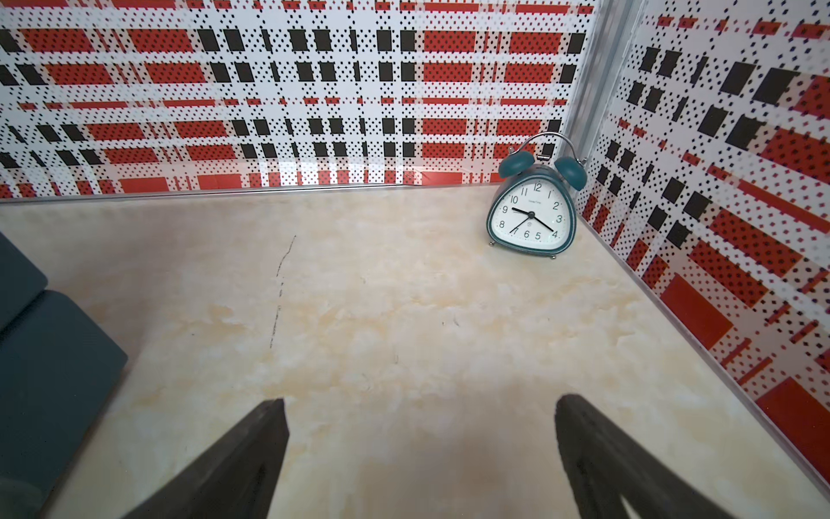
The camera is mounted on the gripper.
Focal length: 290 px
Looking at this frame, should the TCP go left to align with the teal alarm clock?
Options: No | Yes
Answer: No
I need the approach-axis distance from the fingertips to the teal alarm clock.
Options: 6.1 inches | 4.3 inches | 8.7 inches | 3.0 inches
Answer: 8.7 inches
